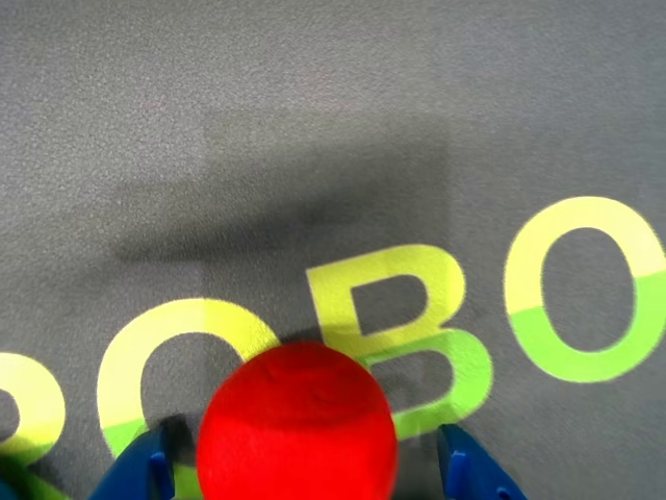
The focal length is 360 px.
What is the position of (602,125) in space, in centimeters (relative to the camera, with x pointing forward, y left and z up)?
(8.8, -6.6, 3.2)

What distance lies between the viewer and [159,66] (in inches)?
3.13

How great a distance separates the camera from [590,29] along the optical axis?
0.089 metres

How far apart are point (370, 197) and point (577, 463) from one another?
0.080 m

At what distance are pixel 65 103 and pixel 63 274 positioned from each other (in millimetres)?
37

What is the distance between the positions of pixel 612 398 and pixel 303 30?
114mm

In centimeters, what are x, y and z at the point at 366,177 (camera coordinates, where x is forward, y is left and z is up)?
(8.3, -0.8, 1.8)

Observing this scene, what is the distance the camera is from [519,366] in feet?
0.279

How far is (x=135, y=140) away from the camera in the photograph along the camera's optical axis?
7.9 centimetres

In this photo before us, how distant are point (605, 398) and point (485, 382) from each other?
0.101 feet

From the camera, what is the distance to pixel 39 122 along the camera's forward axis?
7.7cm

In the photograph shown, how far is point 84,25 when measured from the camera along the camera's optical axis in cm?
7.9

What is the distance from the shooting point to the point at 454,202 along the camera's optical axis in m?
0.084

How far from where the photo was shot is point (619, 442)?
0.284 feet
